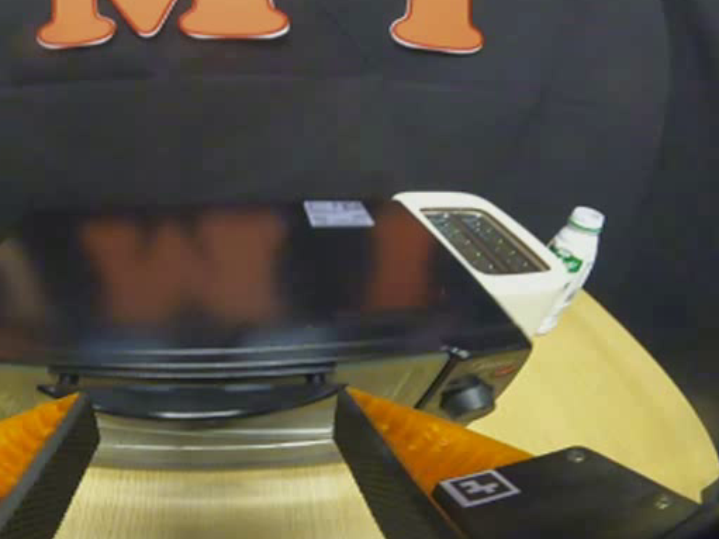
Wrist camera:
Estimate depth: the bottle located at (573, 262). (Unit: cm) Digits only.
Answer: 49.1
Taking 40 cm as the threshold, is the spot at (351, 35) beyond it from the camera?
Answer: yes
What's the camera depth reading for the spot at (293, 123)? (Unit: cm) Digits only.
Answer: 71.9
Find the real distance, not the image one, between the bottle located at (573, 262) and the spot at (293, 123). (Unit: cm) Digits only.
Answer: 49.8
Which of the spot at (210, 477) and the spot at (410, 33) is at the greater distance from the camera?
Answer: spot at (410, 33)
